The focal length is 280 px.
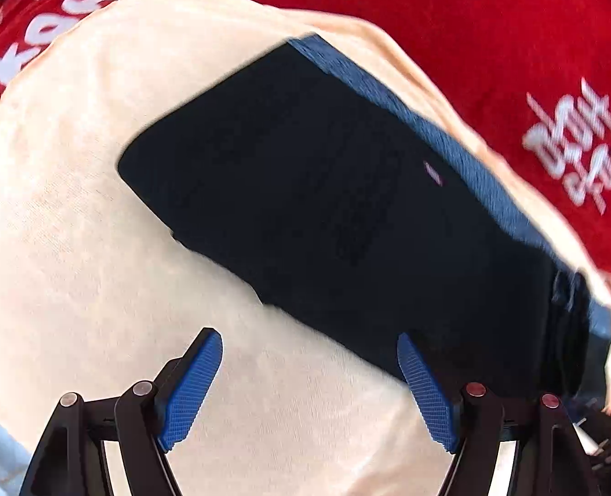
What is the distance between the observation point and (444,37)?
0.20 meters

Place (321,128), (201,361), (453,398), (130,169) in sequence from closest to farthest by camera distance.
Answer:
(453,398), (201,361), (130,169), (321,128)

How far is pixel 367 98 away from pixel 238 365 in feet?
0.64

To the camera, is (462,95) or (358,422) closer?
(358,422)

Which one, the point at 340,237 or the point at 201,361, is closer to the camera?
the point at 201,361

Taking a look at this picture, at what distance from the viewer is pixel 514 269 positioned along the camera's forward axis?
20.9cm

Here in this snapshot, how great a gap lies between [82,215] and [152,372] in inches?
4.10

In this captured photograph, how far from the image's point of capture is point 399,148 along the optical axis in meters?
0.18

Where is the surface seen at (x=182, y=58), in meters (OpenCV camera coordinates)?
(-0.100, -0.154, 0.174)

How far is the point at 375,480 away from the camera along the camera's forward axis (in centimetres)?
15.0

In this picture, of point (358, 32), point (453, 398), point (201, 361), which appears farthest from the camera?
point (358, 32)

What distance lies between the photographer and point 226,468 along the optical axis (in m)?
0.13

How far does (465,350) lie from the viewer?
0.18 m

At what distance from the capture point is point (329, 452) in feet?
0.48

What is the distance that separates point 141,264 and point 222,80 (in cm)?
12.2

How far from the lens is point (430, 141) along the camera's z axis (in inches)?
7.47

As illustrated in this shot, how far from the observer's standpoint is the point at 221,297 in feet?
0.50

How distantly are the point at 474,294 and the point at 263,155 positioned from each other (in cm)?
18.3

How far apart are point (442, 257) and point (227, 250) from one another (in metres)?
0.14

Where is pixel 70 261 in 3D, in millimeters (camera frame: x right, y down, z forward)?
(-143, 7, 127)

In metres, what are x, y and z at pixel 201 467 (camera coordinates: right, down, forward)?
(-0.065, 0.134, 0.125)
